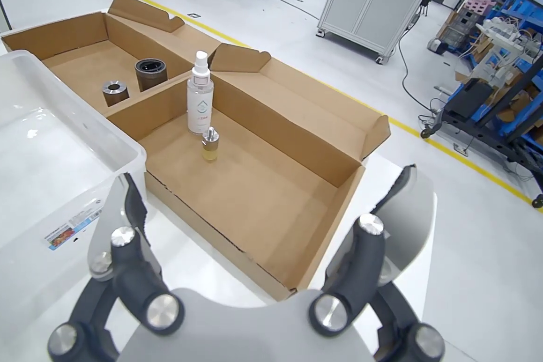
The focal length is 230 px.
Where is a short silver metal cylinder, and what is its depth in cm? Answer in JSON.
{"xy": [115, 91], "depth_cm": 36.4}
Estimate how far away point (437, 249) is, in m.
1.12
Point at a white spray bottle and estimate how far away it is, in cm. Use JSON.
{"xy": [201, 85], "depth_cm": 33.1}
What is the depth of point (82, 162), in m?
0.33
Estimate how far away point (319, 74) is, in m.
2.13
